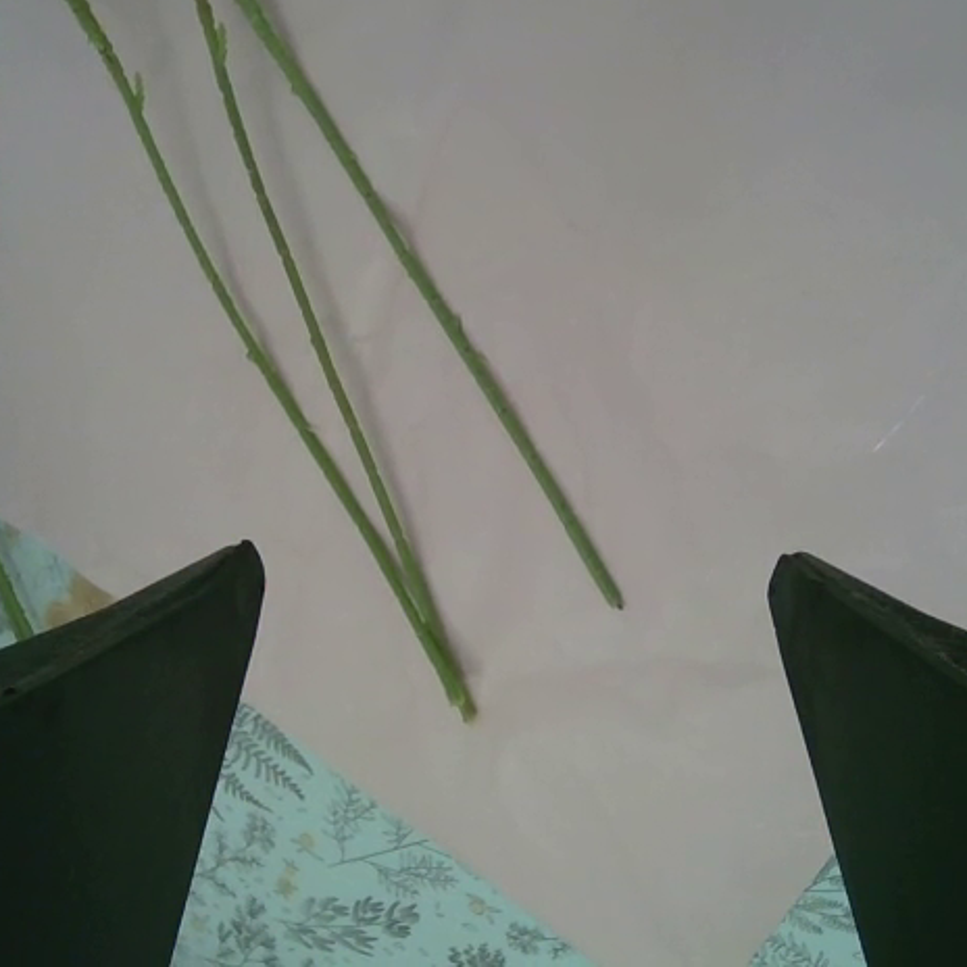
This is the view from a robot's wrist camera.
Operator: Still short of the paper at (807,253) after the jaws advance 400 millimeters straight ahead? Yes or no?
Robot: No.
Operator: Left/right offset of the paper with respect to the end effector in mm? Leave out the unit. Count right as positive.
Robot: 95
